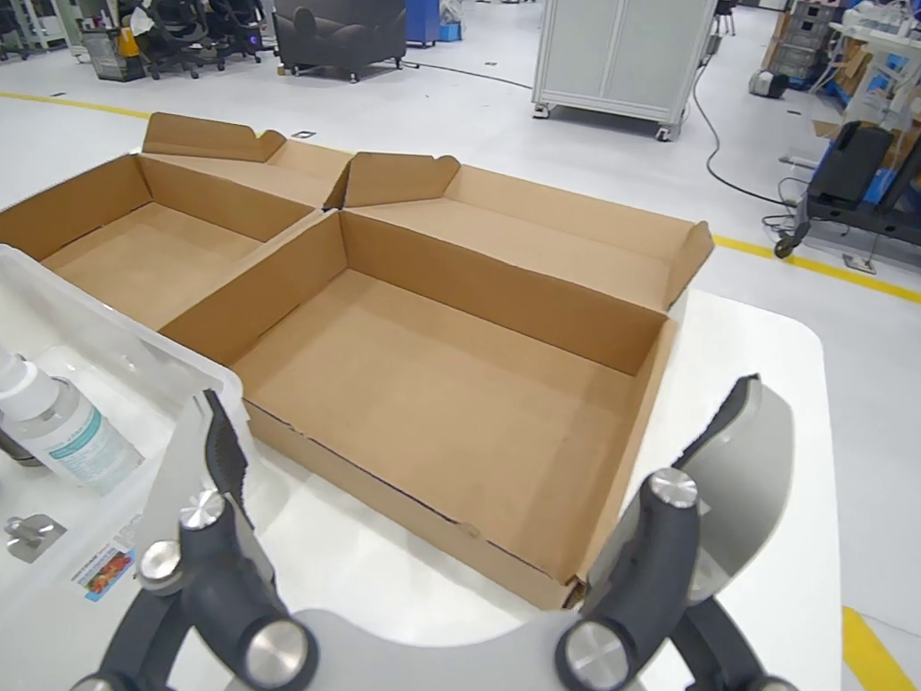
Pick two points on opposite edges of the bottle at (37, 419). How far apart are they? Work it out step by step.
Real span: about 4.0 cm
Opposite edges: (17, 440), (72, 385)
Span in pixels = sqrt((72 - 17)^2 + (440 - 385)^2) = 78 px
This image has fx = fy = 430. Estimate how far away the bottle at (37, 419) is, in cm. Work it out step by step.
Depth = focal length * real span / span in pixels = 430 * 4.0 / 78 = 22.1 cm
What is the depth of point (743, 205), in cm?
195.4
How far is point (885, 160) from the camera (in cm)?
158.0
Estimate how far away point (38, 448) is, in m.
0.229
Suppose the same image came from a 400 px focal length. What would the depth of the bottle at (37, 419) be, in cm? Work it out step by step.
Depth = focal length * real span / span in pixels = 400 * 4.0 / 78 = 20.5 cm
